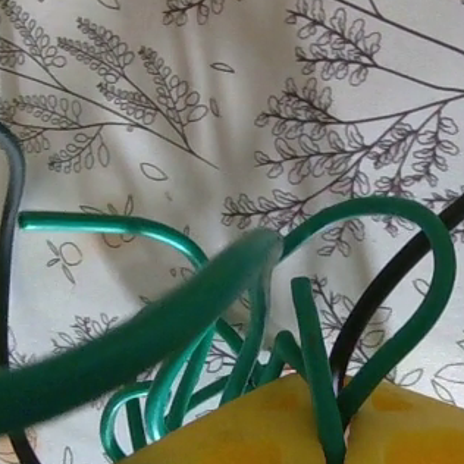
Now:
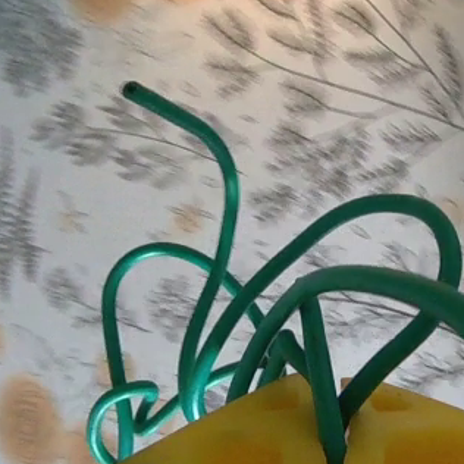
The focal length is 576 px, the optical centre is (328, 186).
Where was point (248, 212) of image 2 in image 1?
[222, 231]
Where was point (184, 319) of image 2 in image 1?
hidden
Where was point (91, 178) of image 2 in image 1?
out of view
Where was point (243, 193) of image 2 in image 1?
[211, 198]
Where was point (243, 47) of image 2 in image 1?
out of view
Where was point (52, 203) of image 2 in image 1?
out of view
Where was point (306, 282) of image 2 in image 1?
on the gripper
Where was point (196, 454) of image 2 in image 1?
on the gripper
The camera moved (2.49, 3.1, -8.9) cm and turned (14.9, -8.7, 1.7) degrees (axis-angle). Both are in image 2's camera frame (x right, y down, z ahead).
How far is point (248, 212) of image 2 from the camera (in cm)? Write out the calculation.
In image 1: (222, 231)
Lens distortion: small
Corrected for the turn = (222, 231) rotated by (-14.9, 8.7, -1.7) degrees = (311, 389)
Shift in y = 389 - 212 = 177 px
Pixels from centre = 389 - 186 = 203 px
Depth = (focal length · move down - pixels from centre · move ahead) / shift = (576 · 3.1 - 203 · (-8.9)) / 177 = (1785.6 - (-1806.7)) / 177 = 3592.3 / 177 = 20.3 cm
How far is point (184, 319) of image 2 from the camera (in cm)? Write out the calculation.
In image 1: hidden, so can't triangulate
Depth ≈ 21.3 cm
